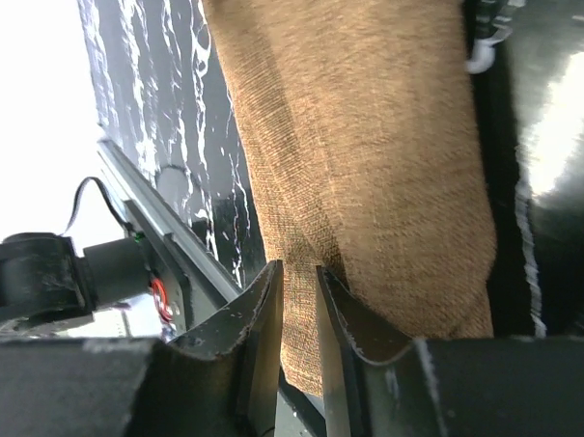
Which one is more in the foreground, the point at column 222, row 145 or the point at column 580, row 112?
the point at column 580, row 112
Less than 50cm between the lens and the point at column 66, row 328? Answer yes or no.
yes
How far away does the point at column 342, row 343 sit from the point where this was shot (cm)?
7.7cm
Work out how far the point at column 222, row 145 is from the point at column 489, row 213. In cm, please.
15.7cm
